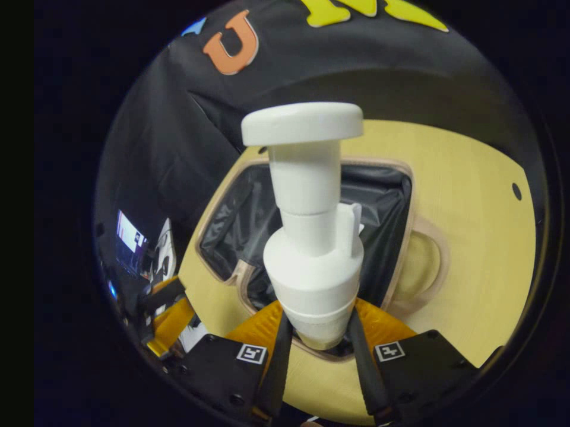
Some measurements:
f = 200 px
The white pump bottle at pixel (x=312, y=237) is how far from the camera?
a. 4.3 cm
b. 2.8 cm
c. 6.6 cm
c. 6.6 cm
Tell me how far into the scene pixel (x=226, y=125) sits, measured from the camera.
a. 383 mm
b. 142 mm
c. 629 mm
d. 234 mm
c. 629 mm
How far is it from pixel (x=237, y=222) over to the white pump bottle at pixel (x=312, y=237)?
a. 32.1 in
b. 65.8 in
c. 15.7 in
c. 15.7 in
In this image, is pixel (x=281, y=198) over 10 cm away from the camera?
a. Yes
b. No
b. No
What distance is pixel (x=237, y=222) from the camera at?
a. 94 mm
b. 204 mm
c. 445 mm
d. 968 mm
c. 445 mm
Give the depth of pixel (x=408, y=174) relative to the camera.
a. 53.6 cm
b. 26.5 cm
b. 26.5 cm
